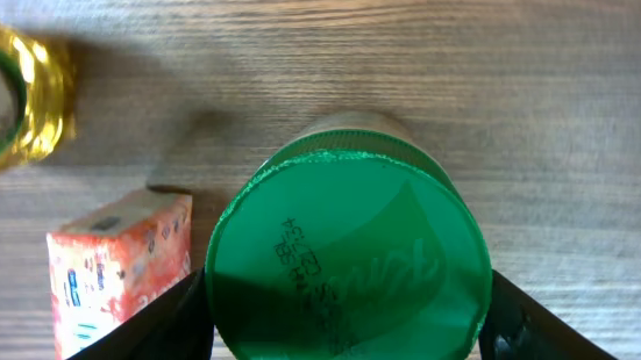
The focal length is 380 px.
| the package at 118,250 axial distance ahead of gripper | 2.5 centimeters |
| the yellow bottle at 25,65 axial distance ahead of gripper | 7.2 centimeters |
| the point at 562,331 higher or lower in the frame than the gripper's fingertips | lower |
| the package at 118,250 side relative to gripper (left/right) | left |
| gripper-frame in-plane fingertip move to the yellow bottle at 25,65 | left: 12.6 centimeters and up: 4.1 centimeters |
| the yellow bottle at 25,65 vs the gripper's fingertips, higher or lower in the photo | higher |
